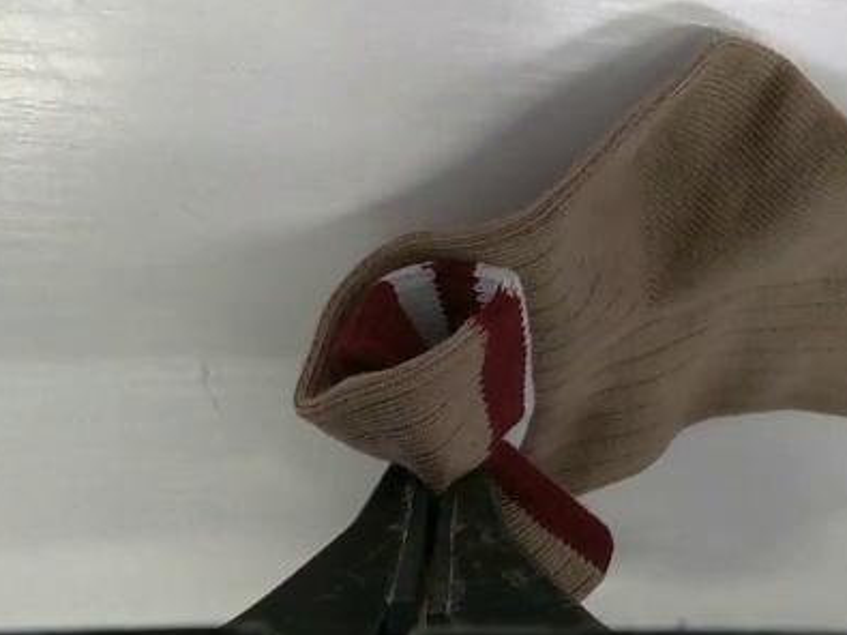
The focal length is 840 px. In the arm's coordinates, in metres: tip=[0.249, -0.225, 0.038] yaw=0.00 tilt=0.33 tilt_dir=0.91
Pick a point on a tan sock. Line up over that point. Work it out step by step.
Tan sock: pixel (736, 258)
Spot straight below the gripper: (416, 381)
Error right in the picture ~ 0.060 m
Error up in the picture ~ 0.027 m
Picture right, in the arm's axes = (cos(yaw), sin(yaw)) = (cos(0.00), sin(0.00)) = (1.000, 0.000)
Picture up, in the arm's axes = (-sin(yaw), cos(yaw)) = (0.000, 1.000)
Move = error right * picture right + error up * picture up = 0.060 * (1.000, 0.000) + 0.027 * (0.000, 1.000) = (0.060, 0.027) m
Goal = tip + move = (0.249, -0.225) + (0.060, 0.027) = (0.309, -0.198) m
Distance to move = sqrt(0.060**2 + 0.027**2) = 0.066 m
Lined up already (within 0.02 m)? 0.066 >= 0.02, so no
